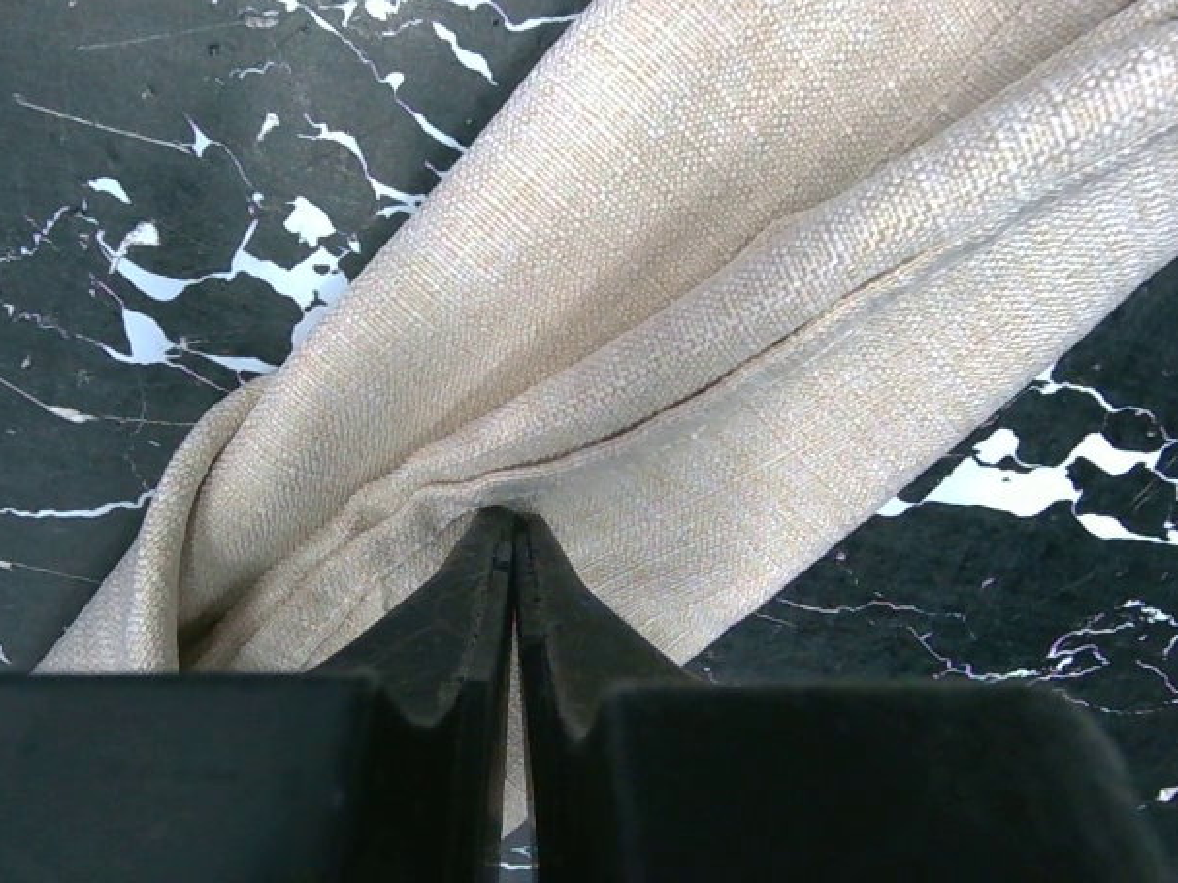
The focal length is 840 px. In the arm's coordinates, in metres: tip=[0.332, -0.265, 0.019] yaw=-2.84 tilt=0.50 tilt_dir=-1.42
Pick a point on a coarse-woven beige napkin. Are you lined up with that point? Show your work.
Coarse-woven beige napkin: at (856, 130)
Where the gripper would land: (508, 506)
Gap right in the image ≈ 0.051 m
Gap up in the image ≈ 0.067 m
Image right, in the arm's axes = (cos(yaw), sin(yaw)) = (cos(-2.84), sin(-2.84)) = (-0.955, -0.297)
Image up, in the arm's axes = (-sin(yaw), cos(yaw)) = (0.297, -0.955)
Move = gap right × image right + gap up × image up = 0.051 × (-0.955, -0.297) + 0.067 × (0.297, -0.955) = (-0.029, -0.079) m
Target = tip + move = (0.332, -0.265) + (-0.029, -0.079) = (0.303, -0.344) m
Distance to move = √((-0.029)² + (-0.079)²) = 0.084 m
Lined up (within 0.02 m)? 0.084 ≥ 0.02, so no
